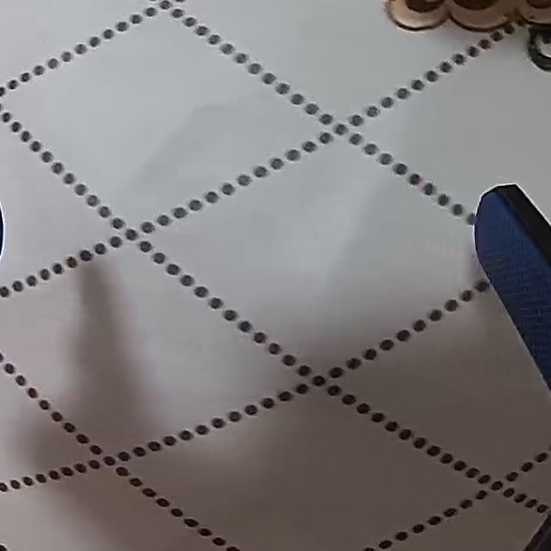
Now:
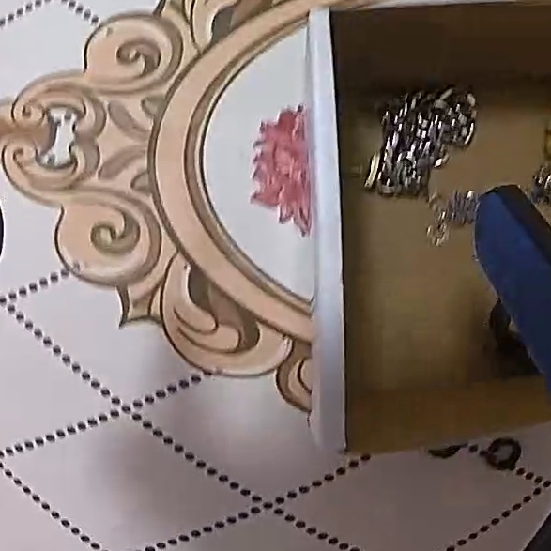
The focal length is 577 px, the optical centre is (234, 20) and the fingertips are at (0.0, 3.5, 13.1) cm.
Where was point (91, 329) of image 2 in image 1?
out of view
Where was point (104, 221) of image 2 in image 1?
out of view
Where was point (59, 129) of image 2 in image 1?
out of view
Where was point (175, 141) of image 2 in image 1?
out of view
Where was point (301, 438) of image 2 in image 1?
[379, 31]
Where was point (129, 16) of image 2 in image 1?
out of view
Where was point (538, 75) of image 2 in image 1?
out of view
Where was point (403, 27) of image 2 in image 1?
out of view
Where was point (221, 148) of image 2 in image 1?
out of view
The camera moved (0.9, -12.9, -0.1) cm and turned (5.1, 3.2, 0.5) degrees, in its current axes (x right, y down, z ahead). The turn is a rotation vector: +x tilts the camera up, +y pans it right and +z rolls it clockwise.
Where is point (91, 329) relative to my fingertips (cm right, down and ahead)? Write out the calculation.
Same point in image 1: out of view, so can't triangulate
Depth ≈ 18.5 cm
Right of the camera ≈ -5.2 cm
Down from the camera ≈ 11.3 cm
Offset = (right, down, depth) - fingertips = (-5.2, 11.3, 18.5) - (0.0, 3.5, 13.1) = (-5.2, 7.8, 5.4) cm
Between the fingers? no
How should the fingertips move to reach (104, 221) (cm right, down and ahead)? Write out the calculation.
Same point in image 1: out of view, so can't triangulate
Depth ≈ 20.4 cm
Right of the camera ≈ -4.9 cm
Down from the camera ≈ 7.6 cm
Offset = (right, down, depth) - fingertips = (-4.9, 7.6, 20.4) - (0.0, 3.5, 13.1) = (-4.9, 4.1, 7.3) cm
Between the fingers? no
